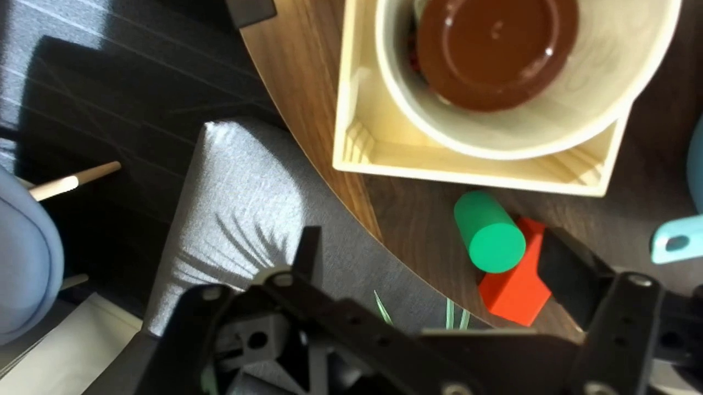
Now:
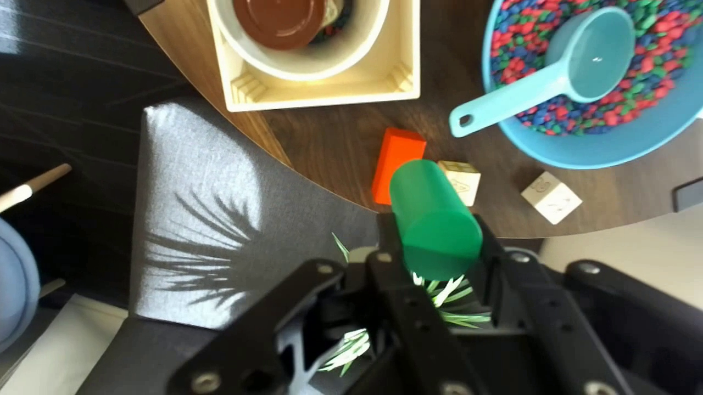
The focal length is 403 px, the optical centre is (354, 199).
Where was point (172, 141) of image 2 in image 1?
[225, 160]
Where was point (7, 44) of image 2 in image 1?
[91, 39]
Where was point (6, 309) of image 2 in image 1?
[24, 298]
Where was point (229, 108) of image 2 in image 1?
[336, 165]
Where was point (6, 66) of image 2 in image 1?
[83, 59]
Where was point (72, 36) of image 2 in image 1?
[152, 42]
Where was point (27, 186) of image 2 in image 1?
[75, 178]
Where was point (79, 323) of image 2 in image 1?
[91, 324]
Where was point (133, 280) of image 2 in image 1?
[154, 294]
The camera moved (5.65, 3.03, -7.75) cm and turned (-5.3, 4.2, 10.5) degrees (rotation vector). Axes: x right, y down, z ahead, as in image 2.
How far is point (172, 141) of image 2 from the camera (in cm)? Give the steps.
In image 1: (225, 160)
Lens distortion: small
Without the rotation = (225, 160) rotated by (5.3, -4.2, -10.5) degrees = (181, 149)
Disparity in x = 181 − 172 = 9 px, too small to triangulate
Depth ≈ 100.7 cm
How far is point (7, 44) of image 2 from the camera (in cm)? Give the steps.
In image 1: (91, 39)
Lens distortion: small
Without the rotation = (91, 39) rotated by (5.3, -4.2, -10.5) degrees = (4, 43)
Disparity in x = 4 − 7 = -3 px, too small to triangulate
Depth ≈ 125.1 cm
